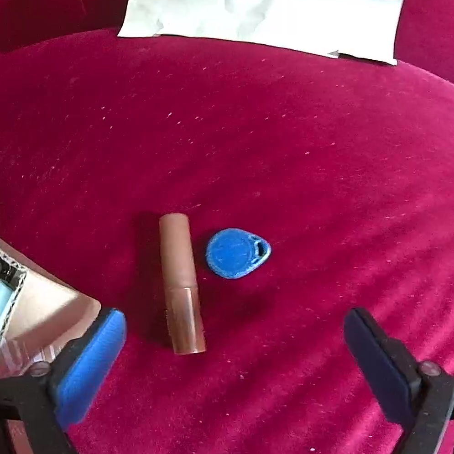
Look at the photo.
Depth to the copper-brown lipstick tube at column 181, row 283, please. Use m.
0.135 metres
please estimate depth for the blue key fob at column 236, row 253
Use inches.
5.8 inches
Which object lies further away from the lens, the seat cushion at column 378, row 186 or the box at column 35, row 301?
the seat cushion
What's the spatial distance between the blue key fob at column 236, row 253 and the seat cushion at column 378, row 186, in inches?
4.1 inches
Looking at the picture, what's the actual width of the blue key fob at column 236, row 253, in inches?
1.2 inches
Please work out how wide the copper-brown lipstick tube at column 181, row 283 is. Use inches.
0.7 inches
